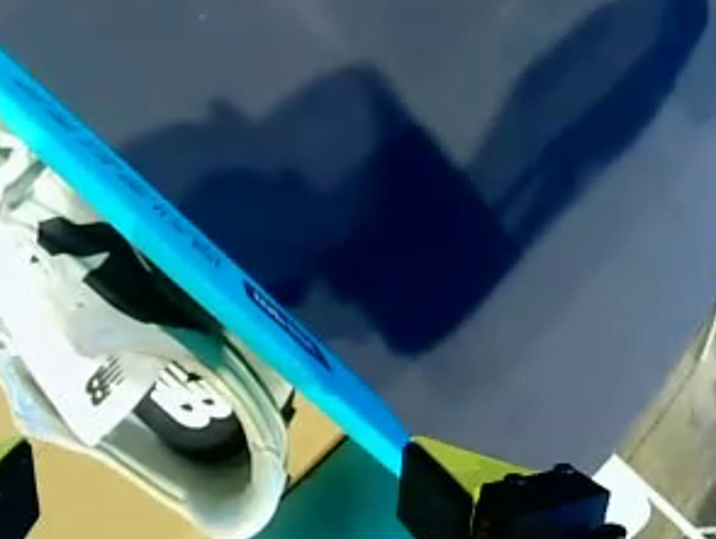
Input: what is distance of the shoe at <81, 347> to the camera
A: 189 mm
B: 306 mm
Output: A: 189 mm
Input: Point <400, 47> vs point <349, 535>: is the first one nearer the camera?
A: No
B: Yes
Output: A: No
Input: Find out if point <356, 418> is farther than 300 mm from the camera
A: Yes
B: No
Output: B: No
Input: From the camera, how far is point <610, 228>?
A: 387 mm
B: 224 mm
Output: A: 387 mm
Input: Compared with point <483, 8>, is point <149, 71> farther from the camera?
A: No
B: Yes
Output: A: No
Input: What distance is point <188, 220> from the camera at?
A: 500 mm
B: 870 mm
C: 287 mm
D: 1516 mm
Output: C: 287 mm
